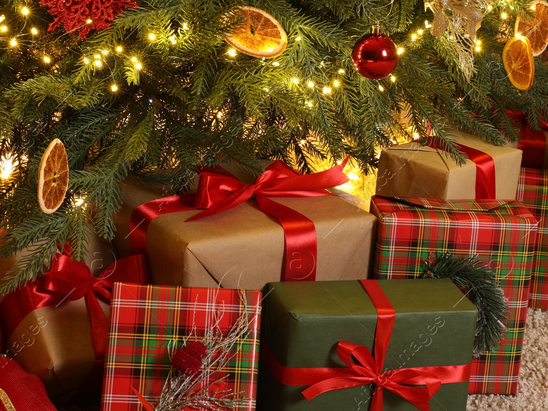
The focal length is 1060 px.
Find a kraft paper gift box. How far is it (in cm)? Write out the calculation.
Pixel: (243, 238)
Edges: (117, 233), (372, 243)
Size in the image = sqrt((372 - 117)**2 + (243 - 233)**2) = 255 px
Physical size ~ 28.0 cm
Distance = focal length * physical size / size in the image = 1060 * 28.0 / 255 = 116.4 cm
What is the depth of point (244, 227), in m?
1.152
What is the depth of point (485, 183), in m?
1.317
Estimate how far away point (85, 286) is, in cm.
115.0
